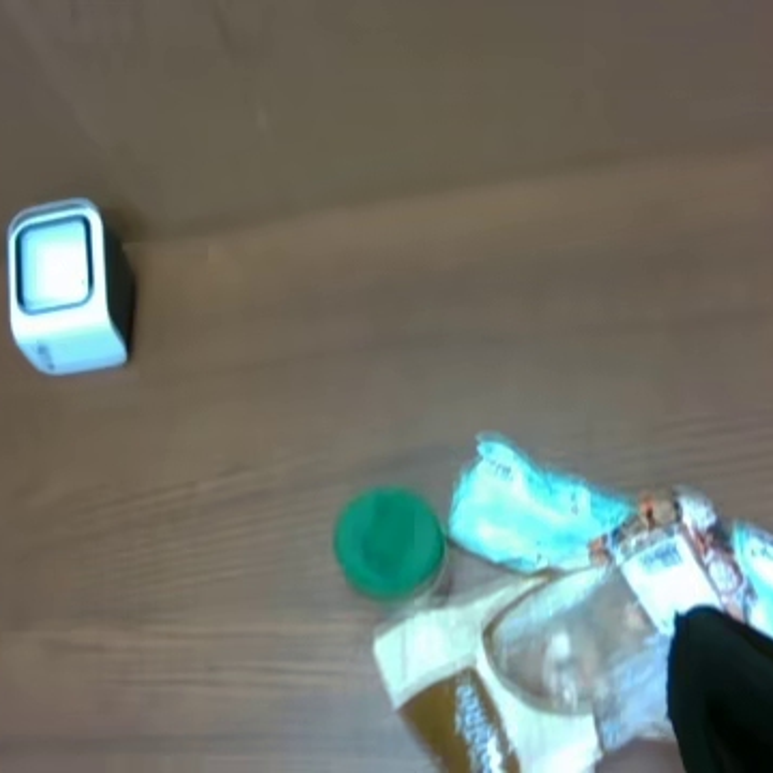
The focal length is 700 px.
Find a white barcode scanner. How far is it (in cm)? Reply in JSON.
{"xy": [71, 282], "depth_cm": 58.9}
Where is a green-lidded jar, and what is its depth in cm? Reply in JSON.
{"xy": [391, 537], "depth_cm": 41.3}
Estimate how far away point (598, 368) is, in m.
0.53
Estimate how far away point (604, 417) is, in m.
0.51
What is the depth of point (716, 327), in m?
0.52
